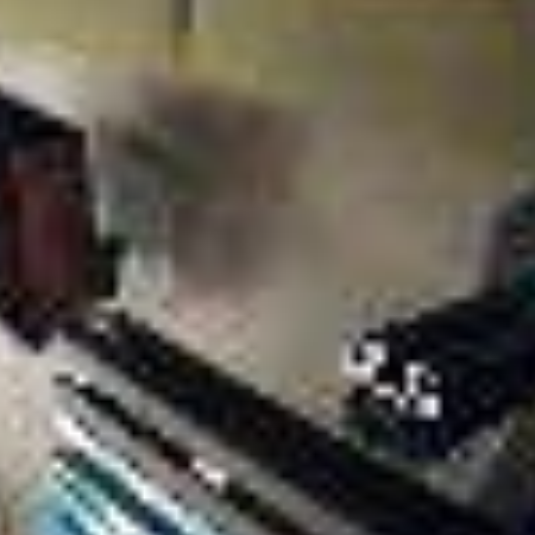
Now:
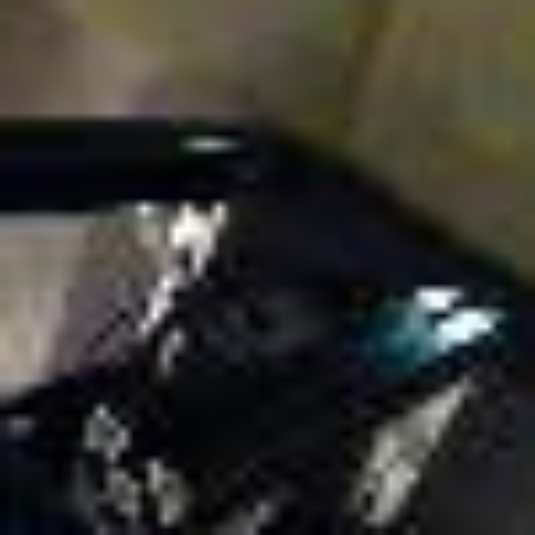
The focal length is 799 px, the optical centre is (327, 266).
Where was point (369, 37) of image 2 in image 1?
out of view
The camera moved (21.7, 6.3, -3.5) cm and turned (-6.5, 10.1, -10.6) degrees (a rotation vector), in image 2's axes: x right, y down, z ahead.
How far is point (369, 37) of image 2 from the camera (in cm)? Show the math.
Match in image 1: out of view, so can't triangulate
Estimated depth ~ 46.7 cm
